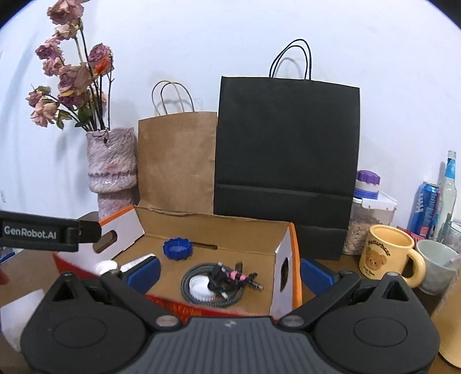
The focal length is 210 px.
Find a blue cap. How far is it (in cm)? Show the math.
Position in the image: (178, 248)
Edges: (163, 251), (192, 246)
Apparent span = sqrt((192 - 163)^2 + (251 - 246)^2) = 29 px
Actual span: about 5.3 cm
Distance = focal length * actual span / apparent span = 210 * 5.3 / 29 = 38.4 cm
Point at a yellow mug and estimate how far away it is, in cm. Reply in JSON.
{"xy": [388, 249], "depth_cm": 27.6}
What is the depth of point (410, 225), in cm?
42.4
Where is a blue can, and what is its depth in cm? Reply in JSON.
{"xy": [415, 226], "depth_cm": 40.3}
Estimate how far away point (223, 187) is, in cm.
38.6
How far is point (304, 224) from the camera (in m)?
0.37
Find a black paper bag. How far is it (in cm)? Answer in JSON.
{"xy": [287, 137], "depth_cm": 33.9}
